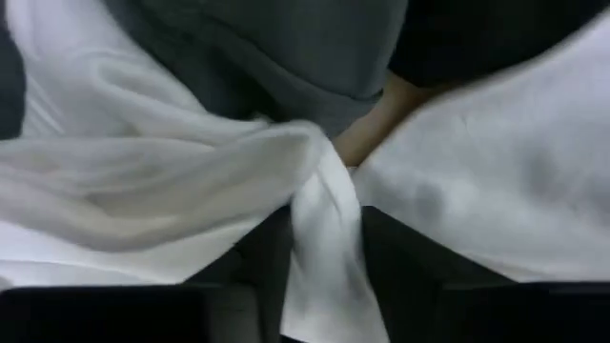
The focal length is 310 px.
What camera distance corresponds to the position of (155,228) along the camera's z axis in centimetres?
11.4

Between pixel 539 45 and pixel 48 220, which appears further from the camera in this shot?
pixel 48 220

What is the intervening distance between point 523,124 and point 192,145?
11.2 cm

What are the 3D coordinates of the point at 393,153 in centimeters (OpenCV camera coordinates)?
(3.1, -0.6, 10.7)

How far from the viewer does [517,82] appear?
0.098 metres

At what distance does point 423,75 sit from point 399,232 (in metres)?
0.054

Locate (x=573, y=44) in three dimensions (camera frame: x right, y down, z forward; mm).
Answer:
(82, -38, 93)

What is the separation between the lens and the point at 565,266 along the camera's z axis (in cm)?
10.8

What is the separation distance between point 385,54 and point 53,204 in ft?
0.423

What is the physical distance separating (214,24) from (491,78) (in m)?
0.091

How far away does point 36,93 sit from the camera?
112 mm

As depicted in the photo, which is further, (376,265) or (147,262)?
(147,262)

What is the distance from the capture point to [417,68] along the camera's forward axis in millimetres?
102

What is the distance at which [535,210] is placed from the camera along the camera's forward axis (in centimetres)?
10.8

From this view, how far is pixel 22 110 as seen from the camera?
0.372 ft

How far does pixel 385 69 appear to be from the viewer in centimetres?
9.6

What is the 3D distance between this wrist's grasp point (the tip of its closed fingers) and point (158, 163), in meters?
0.066

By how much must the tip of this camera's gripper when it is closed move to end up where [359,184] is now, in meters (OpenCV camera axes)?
(0.010, -0.014, 0.001)

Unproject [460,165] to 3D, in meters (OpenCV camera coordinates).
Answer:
(0.055, -0.002, 0.107)

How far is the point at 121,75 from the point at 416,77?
0.333 feet

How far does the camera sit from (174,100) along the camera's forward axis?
4.29 inches

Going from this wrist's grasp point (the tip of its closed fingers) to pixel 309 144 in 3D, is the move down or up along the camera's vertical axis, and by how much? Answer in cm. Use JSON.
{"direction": "up", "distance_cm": 2.7}

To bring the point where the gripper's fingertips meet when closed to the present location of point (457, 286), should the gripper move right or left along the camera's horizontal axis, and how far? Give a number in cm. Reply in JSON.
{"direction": "right", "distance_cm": 1.8}

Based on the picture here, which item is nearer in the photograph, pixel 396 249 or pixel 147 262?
pixel 396 249

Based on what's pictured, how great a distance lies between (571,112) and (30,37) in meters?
0.182
